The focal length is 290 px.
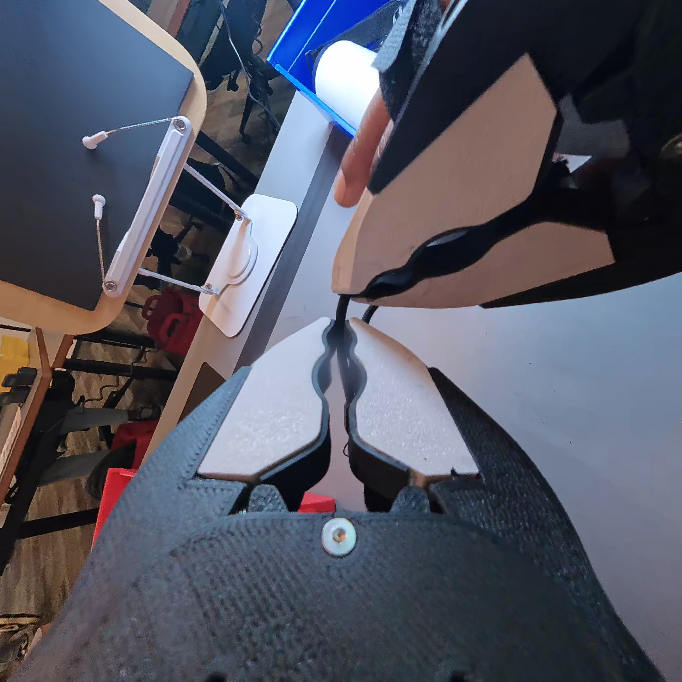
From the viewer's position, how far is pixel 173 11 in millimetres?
1118

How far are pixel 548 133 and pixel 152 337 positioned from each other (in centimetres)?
212.8

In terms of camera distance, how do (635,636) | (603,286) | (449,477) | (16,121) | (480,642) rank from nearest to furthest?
1. (480,642)
2. (449,477)
3. (603,286)
4. (635,636)
5. (16,121)

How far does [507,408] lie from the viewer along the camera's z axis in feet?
0.696

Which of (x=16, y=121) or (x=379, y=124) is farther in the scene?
(x=16, y=121)

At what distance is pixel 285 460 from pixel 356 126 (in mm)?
340

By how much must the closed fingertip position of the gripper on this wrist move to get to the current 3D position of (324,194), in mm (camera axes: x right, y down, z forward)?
(-22, -192, 249)

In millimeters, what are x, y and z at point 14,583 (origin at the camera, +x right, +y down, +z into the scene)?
(-3569, 2646, 3123)

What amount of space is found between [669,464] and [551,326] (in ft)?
0.322

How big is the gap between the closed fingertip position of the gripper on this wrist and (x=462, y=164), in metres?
0.087

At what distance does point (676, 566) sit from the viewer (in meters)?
0.151

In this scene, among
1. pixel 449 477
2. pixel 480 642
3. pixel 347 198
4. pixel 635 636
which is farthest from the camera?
pixel 635 636

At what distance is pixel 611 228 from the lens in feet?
0.252

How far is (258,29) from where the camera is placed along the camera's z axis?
1.589 m

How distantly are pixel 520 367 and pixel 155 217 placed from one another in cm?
40.4

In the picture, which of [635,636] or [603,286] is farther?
[635,636]

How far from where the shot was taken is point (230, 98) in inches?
101.39

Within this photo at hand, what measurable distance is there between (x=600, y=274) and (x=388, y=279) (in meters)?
0.068

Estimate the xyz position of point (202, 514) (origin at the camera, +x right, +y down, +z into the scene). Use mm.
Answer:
(-27, 34, 56)

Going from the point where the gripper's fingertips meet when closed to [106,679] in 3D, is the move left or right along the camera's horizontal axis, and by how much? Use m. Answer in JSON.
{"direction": "left", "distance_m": 0.029}

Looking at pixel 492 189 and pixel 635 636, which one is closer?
pixel 492 189

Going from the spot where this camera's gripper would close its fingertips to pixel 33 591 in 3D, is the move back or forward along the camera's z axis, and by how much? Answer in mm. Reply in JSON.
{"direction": "forward", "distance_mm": 2594}

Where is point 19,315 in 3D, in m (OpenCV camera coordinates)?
(-0.346, -0.027, 0.308)

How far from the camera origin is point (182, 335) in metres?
1.593

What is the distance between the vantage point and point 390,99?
0.069 meters

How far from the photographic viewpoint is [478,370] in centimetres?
22.9

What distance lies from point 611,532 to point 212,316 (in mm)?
519
